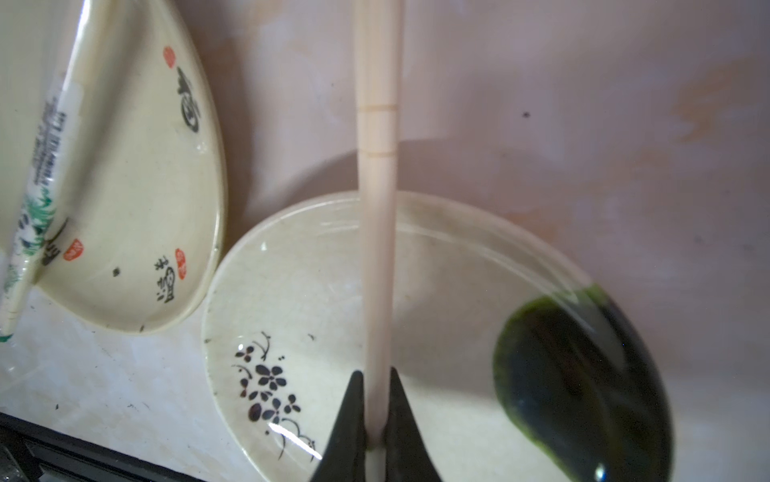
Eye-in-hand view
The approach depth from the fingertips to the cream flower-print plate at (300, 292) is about 0.015 m.
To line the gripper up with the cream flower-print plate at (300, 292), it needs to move 0.028 m left.
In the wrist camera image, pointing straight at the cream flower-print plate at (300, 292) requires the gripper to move up.
